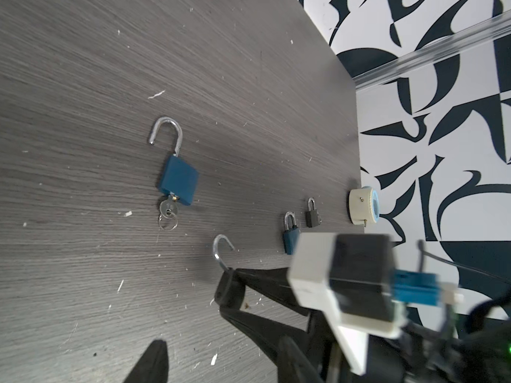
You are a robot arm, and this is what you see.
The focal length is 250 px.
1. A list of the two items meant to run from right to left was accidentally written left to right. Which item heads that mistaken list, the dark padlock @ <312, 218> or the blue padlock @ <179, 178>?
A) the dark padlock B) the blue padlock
B
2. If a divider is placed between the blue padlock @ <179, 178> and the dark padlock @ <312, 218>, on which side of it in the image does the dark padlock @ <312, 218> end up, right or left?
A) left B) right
B
